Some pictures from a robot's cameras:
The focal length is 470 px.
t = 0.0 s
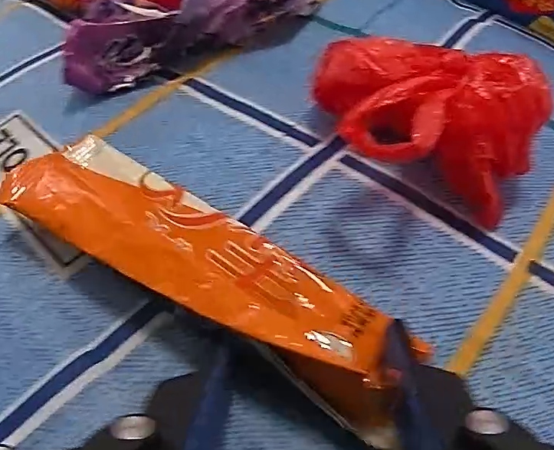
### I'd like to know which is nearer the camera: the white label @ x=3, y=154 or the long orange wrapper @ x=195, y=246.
The long orange wrapper

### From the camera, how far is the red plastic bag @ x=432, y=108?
125 millimetres

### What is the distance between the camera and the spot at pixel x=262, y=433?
114 millimetres

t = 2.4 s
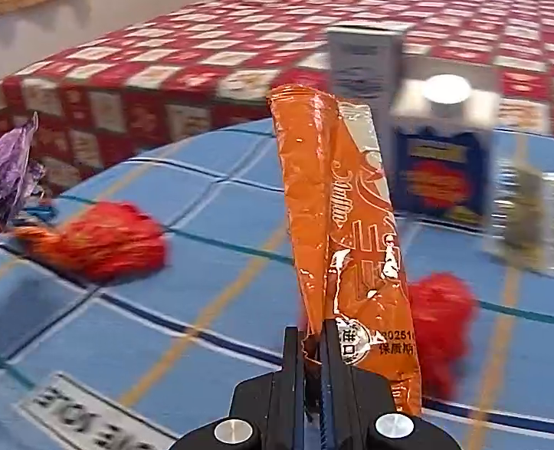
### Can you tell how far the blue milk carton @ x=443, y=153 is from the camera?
313 millimetres

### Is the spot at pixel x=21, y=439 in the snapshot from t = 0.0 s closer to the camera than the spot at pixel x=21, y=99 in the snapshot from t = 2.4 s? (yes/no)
Yes

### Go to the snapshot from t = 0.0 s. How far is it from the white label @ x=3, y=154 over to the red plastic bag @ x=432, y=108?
169 millimetres

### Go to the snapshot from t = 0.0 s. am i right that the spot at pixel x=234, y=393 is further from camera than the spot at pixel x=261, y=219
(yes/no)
No

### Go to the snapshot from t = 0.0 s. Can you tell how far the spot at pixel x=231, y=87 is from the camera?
197 millimetres

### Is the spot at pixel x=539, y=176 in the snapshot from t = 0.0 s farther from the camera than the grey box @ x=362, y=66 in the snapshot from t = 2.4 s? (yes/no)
No

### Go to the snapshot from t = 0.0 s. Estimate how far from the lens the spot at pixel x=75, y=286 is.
141 millimetres

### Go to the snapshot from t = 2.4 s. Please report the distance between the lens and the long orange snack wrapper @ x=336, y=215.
150 millimetres

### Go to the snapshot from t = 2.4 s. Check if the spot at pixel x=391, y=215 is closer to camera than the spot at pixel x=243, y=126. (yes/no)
Yes

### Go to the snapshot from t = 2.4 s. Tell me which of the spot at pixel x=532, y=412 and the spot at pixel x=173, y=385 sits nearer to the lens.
The spot at pixel x=532, y=412

